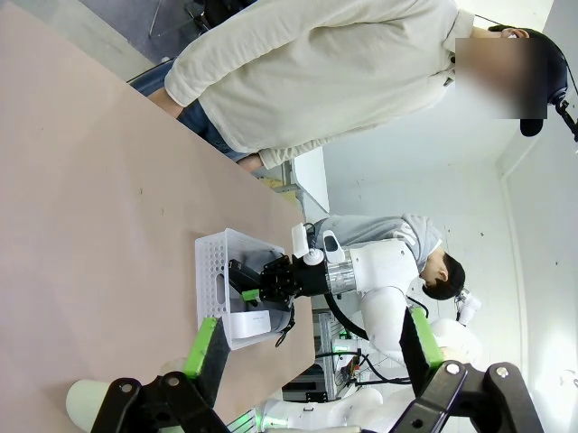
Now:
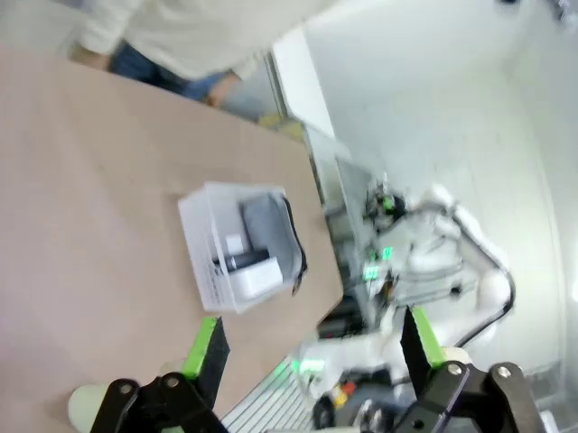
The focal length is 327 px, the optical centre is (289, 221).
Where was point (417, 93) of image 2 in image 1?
[412, 182]
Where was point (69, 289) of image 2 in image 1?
[93, 289]
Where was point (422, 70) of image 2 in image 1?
[420, 161]
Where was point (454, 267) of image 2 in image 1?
hidden
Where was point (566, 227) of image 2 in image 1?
[537, 324]
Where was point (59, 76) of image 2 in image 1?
[120, 96]
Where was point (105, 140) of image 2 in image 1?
[147, 167]
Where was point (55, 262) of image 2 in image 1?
[86, 262]
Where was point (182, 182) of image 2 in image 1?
[201, 223]
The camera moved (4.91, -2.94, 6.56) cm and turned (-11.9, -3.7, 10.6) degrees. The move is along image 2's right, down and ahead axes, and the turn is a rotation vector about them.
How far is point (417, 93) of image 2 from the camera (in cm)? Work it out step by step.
Match in image 1: (412, 182)
Lens distortion: too large to triangulate
Estimated depth ≈ 311.7 cm
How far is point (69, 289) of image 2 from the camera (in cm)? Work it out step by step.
Match in image 1: (93, 289)
Lens distortion: too large to triangulate
Estimated depth ≈ 32.4 cm
